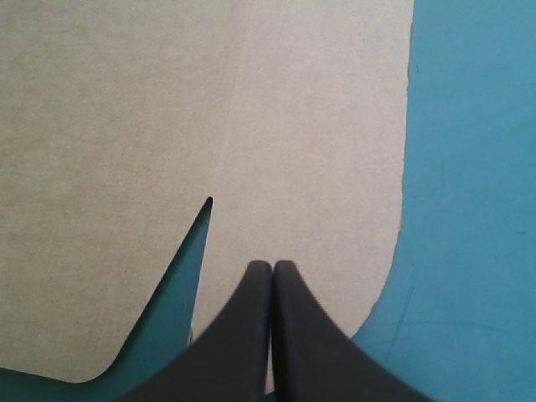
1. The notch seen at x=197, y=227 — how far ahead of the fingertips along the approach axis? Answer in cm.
8.0
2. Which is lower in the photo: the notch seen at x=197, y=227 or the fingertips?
the fingertips
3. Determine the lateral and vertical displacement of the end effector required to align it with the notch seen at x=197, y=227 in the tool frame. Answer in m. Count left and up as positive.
(+0.036, -0.020)
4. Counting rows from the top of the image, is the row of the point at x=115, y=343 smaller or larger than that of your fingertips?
larger
